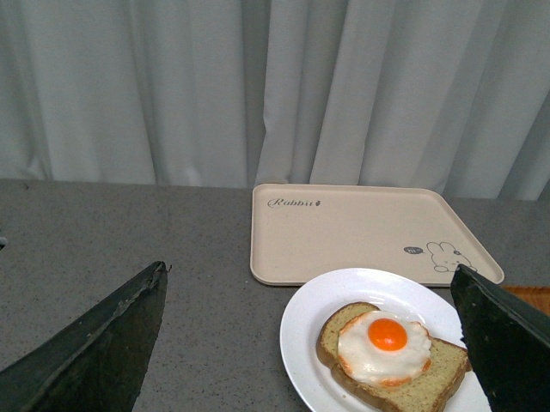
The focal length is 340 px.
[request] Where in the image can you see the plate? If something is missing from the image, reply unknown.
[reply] (296, 336)
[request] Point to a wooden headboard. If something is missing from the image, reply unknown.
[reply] unknown
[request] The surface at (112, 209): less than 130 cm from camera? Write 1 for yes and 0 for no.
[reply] 1
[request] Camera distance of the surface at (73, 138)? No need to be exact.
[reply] 63 cm
